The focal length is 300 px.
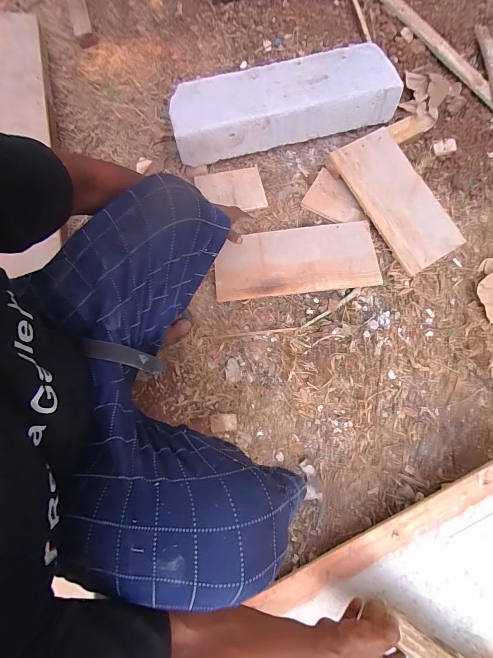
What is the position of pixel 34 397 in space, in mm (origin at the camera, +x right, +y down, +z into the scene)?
(-185, 59, 264)

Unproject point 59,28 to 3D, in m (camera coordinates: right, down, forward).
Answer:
(-0.699, -1.121, 1.132)

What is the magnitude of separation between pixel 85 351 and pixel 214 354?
366mm

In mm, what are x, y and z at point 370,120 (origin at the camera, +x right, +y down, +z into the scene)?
(356, -598, 873)

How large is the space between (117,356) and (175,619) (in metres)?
0.301

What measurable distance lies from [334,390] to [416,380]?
0.628ft

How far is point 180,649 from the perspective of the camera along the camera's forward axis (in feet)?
1.028

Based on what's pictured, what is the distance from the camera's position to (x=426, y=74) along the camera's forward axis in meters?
0.920

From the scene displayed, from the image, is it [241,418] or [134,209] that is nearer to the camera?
[134,209]

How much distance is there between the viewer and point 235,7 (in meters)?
1.126

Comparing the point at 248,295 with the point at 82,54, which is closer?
the point at 248,295

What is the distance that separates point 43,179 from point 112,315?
0.165 metres

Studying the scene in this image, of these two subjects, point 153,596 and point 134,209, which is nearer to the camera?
point 153,596

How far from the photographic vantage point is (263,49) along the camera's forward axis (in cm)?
106.1

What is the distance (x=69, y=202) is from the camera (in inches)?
13.98

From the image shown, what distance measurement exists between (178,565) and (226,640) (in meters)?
0.172

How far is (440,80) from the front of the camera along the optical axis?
93.3 cm

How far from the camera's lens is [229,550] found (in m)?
0.245

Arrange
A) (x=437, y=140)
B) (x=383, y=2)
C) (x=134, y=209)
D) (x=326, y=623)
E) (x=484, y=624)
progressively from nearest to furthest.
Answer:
(x=134, y=209), (x=326, y=623), (x=484, y=624), (x=437, y=140), (x=383, y=2)

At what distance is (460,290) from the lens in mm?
773

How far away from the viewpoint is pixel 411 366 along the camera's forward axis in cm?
70.8

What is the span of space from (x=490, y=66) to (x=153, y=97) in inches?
41.69

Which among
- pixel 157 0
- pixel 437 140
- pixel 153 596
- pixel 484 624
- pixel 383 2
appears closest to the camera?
pixel 153 596
